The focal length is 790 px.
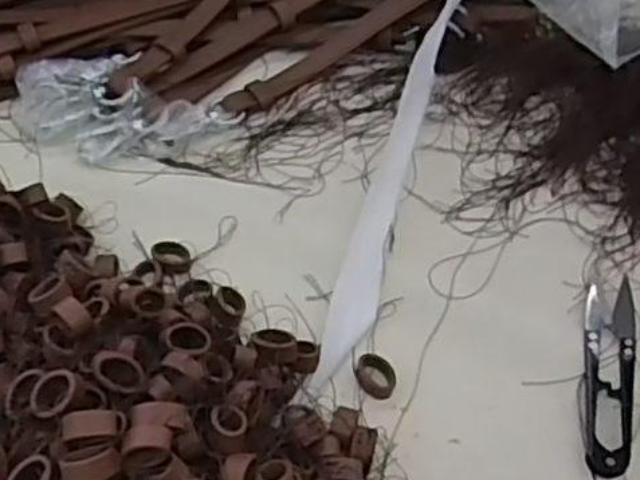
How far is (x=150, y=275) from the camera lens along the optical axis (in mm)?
394

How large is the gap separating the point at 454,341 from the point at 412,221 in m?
0.072

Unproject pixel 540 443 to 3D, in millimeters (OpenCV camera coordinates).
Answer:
(98, 91, 358)

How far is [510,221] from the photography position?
0.429m

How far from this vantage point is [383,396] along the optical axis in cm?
36.6

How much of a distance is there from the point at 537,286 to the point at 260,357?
0.150 meters

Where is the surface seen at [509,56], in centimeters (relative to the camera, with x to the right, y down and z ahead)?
(11.2, -10.9, 48.6)

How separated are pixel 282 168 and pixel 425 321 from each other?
12.3cm

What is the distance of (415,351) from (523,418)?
0.057 m

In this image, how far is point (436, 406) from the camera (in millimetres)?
365

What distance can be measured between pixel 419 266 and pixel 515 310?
52 millimetres

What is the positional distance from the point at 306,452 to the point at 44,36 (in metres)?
0.300

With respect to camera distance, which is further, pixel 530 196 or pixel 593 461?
pixel 530 196

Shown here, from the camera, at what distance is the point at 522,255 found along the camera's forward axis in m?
0.416

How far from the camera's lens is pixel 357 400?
0.365 m

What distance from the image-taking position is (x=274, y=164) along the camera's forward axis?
1.466ft

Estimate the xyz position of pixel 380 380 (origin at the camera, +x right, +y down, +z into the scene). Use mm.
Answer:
(28, 65, 368)

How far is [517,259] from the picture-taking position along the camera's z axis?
1.359ft

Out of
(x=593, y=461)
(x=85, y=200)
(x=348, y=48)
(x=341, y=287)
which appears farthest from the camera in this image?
(x=348, y=48)

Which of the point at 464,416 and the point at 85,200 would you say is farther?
the point at 85,200

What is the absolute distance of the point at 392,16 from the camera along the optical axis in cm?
48.6

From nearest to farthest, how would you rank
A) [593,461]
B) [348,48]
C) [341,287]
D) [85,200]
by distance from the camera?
[593,461], [341,287], [85,200], [348,48]

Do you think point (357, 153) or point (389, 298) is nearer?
point (389, 298)
